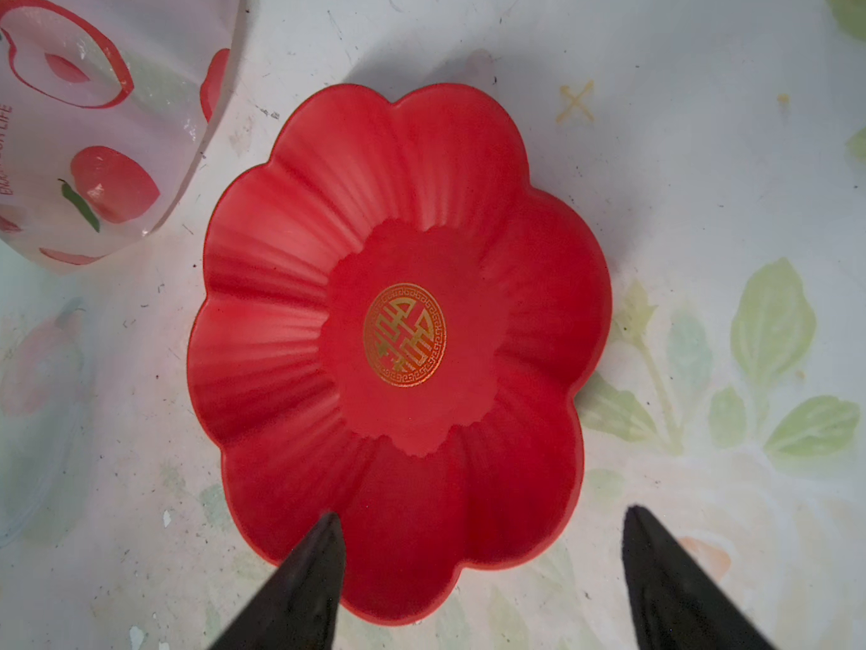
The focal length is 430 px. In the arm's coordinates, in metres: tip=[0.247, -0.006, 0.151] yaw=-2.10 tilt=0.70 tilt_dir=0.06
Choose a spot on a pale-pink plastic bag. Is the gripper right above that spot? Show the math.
Pale-pink plastic bag: at (48, 13)
Spot straight below the gripper: (568, 435)
Offset right in the picture ≈ -0.280 m
Offset up in the picture ≈ 0.213 m
Picture right, in the arm's axes = (cos(yaw), sin(yaw)) = (cos(-2.10), sin(-2.10)) = (-0.505, -0.863)
Picture up, in the arm's axes = (-sin(yaw), cos(yaw)) = (0.863, -0.505)
Move = offset right * picture right + offset up * picture up = -0.280 * (-0.505, -0.863) + 0.213 * (0.863, -0.505) = (0.325, 0.134) m
Goal = tip + move = (0.247, -0.006) + (0.325, 0.134) = (0.572, 0.128) m
Length of the move = sqrt(0.325^2 + 0.134^2) = 0.352 m
Lined up (within 0.02 m)? 0.352 >= 0.02, so no
